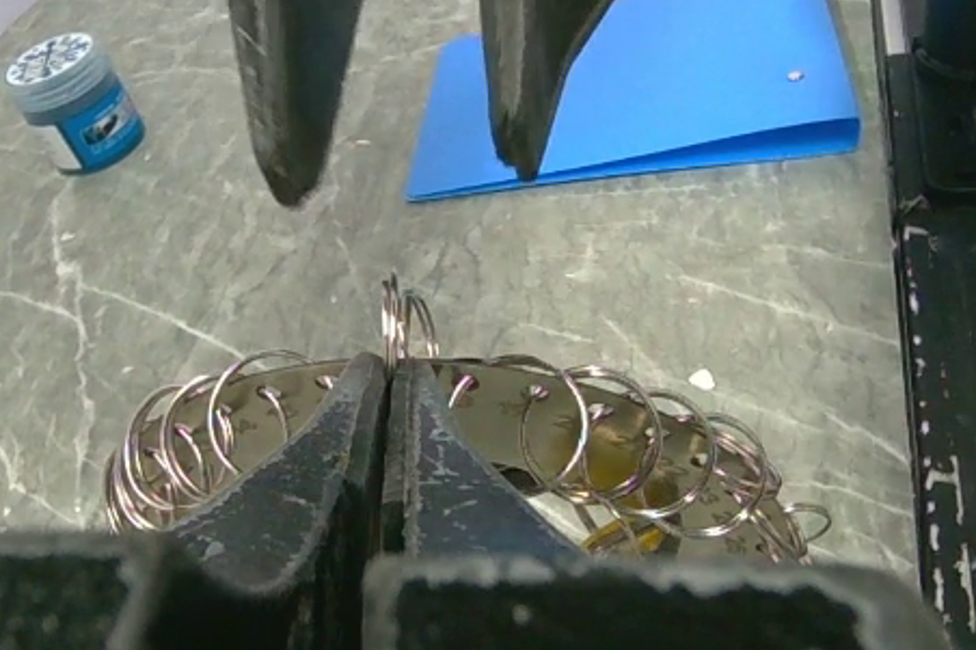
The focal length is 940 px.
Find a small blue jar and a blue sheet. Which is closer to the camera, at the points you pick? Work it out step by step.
Small blue jar: at (63, 85), depth ≈ 57.3 cm
Blue sheet: at (707, 85), depth ≈ 47.7 cm
Depths: 47.7 < 57.3
Closer to the camera: blue sheet
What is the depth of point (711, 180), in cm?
44.9
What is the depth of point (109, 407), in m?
0.445
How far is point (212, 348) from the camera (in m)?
0.456
